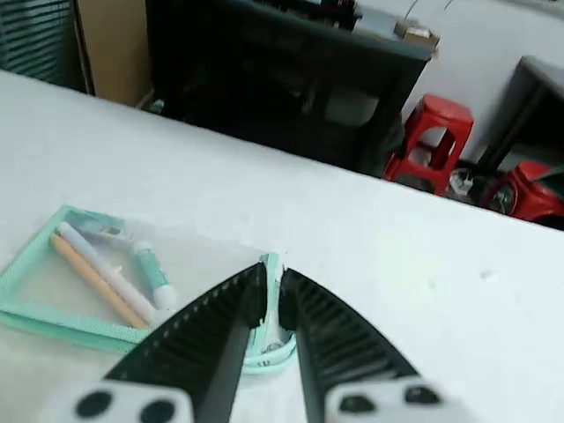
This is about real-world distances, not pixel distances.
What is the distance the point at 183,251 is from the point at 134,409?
35.0 cm

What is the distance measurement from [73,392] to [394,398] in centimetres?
6.4

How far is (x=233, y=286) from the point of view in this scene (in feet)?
0.405

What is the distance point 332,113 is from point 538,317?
426 mm

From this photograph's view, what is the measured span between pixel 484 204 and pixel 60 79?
5.463 ft

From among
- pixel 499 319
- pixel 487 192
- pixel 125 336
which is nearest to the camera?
pixel 125 336

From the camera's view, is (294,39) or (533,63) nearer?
(294,39)

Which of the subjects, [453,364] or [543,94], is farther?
[543,94]

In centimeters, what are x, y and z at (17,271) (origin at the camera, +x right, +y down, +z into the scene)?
(-23.6, 5.2, 34.5)

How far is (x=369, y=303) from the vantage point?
0.423m

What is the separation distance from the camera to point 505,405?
371mm

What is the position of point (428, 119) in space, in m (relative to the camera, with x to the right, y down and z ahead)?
(0.608, -0.404, 1.741)

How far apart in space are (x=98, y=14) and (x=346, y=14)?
0.713 metres

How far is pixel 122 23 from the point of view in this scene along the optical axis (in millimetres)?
1252

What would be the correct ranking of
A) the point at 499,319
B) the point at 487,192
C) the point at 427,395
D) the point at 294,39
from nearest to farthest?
the point at 427,395
the point at 499,319
the point at 294,39
the point at 487,192

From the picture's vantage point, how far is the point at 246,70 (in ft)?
2.196

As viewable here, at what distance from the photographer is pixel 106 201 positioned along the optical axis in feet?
1.473

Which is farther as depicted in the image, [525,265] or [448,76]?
[448,76]

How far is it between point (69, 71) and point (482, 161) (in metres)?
1.900

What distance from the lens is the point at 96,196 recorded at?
453mm

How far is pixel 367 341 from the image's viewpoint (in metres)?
0.098

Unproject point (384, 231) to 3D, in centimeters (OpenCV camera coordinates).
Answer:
(12.7, 2.6, 53.2)

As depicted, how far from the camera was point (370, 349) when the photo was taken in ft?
0.312
